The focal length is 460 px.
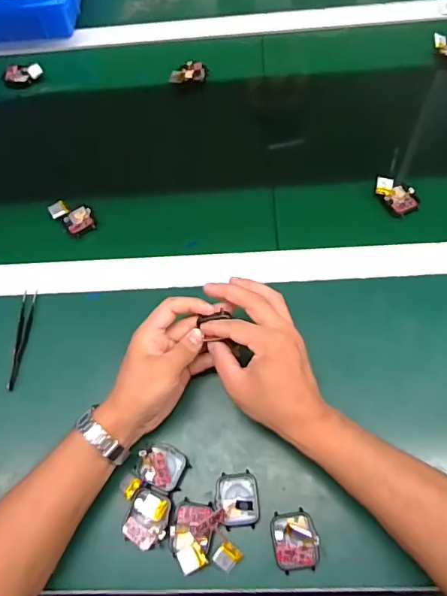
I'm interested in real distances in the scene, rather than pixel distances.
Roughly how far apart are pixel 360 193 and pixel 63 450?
0.428 meters

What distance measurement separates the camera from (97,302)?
53.2cm

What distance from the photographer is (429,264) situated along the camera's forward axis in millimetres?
541

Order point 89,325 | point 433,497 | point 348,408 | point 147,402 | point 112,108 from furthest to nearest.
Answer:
point 112,108 → point 89,325 → point 348,408 → point 147,402 → point 433,497

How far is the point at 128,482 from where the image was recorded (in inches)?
17.01

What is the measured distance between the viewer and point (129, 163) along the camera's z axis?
1.063 meters

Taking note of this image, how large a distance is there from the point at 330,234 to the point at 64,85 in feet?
1.558

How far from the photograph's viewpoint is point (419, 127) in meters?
0.887

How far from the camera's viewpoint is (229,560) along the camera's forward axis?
401mm

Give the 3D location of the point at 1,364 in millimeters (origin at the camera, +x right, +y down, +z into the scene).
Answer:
(-237, 71, 499)

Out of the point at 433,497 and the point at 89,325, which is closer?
the point at 433,497

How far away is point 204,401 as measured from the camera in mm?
468

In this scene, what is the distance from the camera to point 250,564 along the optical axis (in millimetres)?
406

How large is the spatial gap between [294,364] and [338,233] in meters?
0.226

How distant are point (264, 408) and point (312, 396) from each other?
42 millimetres

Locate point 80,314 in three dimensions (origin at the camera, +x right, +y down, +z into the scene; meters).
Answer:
(-0.162, 0.019, 0.530)

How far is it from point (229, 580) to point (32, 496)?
0.599 feet

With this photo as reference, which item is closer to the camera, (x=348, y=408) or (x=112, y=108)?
(x=348, y=408)

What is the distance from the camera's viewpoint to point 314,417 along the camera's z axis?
0.386 m

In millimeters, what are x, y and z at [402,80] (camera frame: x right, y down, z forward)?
(397, -482, 1028)

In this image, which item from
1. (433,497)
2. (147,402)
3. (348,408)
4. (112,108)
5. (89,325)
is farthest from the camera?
(112,108)

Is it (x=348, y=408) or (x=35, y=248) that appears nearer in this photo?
(x=348, y=408)

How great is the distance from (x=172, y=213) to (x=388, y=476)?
0.362 meters
